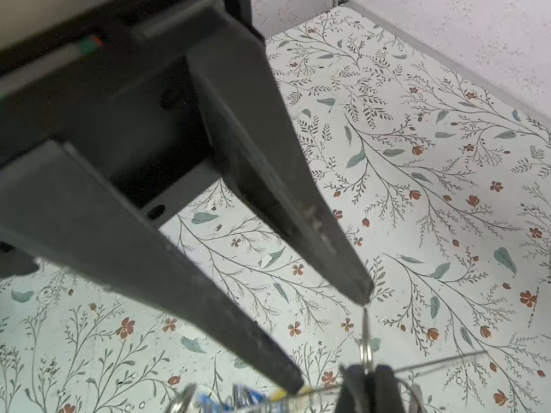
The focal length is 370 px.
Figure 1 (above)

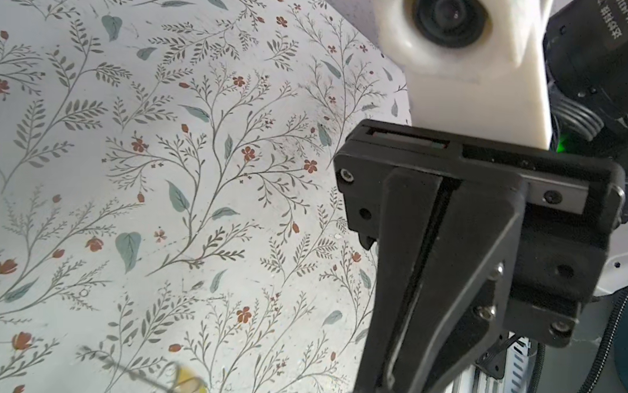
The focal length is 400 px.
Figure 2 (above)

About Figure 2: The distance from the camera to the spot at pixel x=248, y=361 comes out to thirty-eight centimetres.
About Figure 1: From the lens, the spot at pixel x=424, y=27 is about sixty-two centimetres away.
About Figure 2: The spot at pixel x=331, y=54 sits fifty-seven centimetres from the camera.
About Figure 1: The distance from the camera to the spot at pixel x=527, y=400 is thirty centimetres.
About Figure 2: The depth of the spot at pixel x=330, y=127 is fifty-two centimetres.
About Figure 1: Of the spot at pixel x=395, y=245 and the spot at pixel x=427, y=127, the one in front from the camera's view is the spot at pixel x=395, y=245.
